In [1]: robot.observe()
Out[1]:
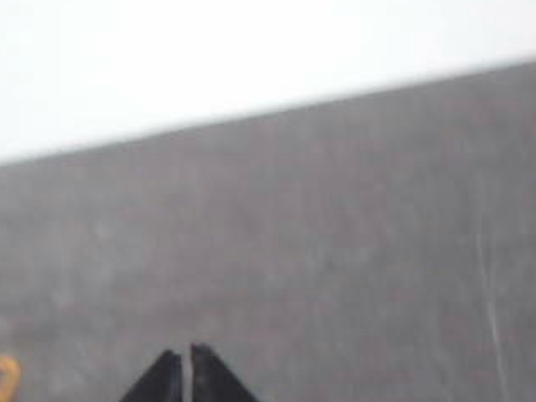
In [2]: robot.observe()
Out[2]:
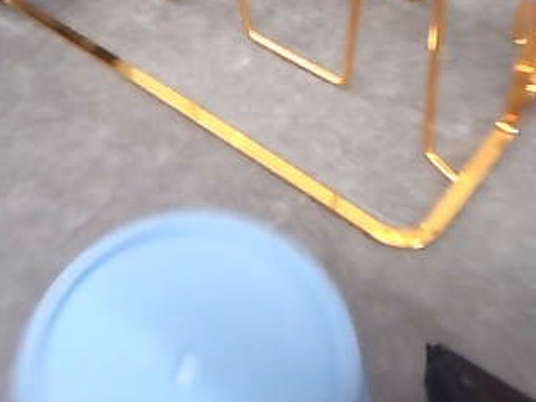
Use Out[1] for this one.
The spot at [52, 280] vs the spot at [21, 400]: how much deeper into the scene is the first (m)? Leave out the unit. 0.111
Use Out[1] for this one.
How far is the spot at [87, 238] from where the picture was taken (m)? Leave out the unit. 0.595
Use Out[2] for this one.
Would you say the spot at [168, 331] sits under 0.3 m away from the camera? Yes.
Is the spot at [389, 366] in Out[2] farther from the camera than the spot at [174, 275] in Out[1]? No.
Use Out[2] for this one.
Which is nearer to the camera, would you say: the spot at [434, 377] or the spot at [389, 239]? spot at [434, 377]
